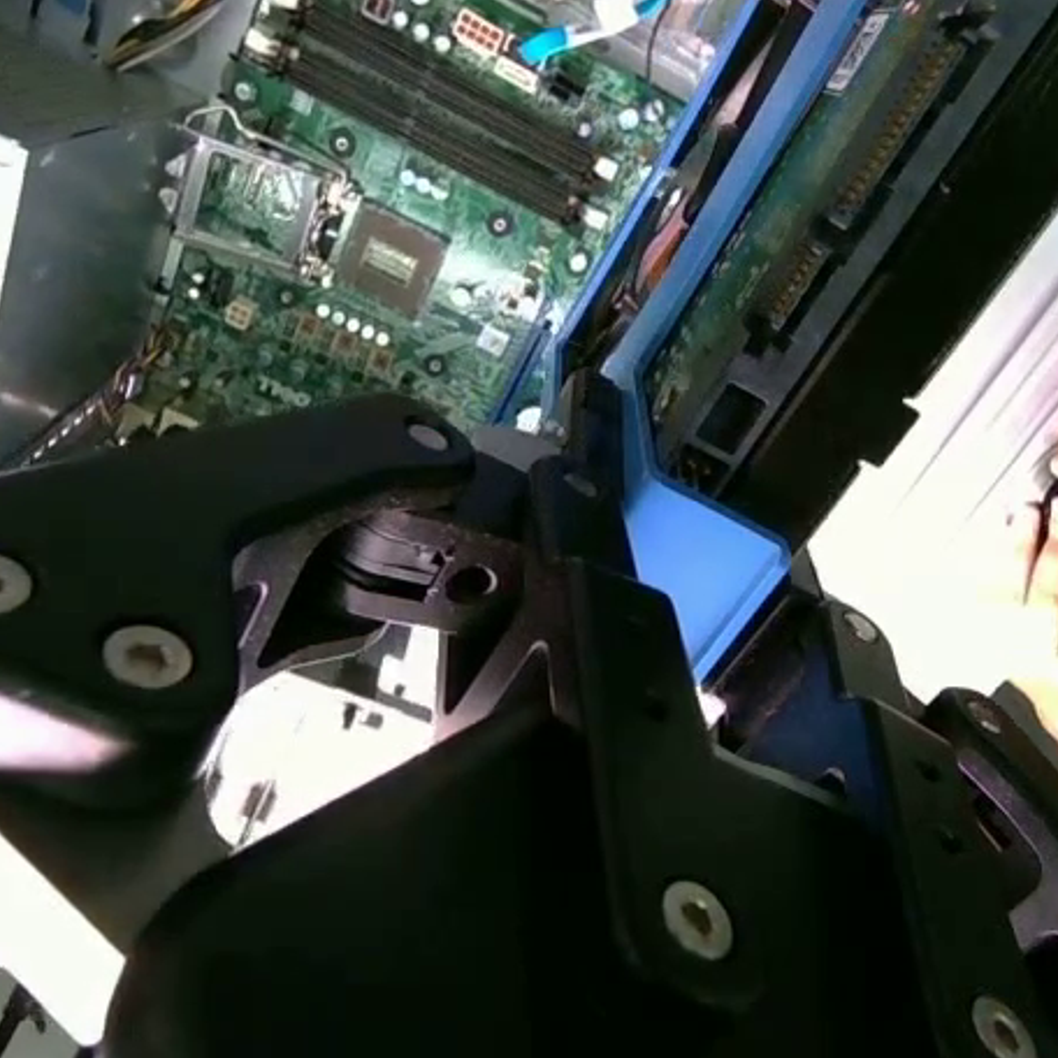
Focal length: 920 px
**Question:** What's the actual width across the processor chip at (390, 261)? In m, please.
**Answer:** 0.042 metres

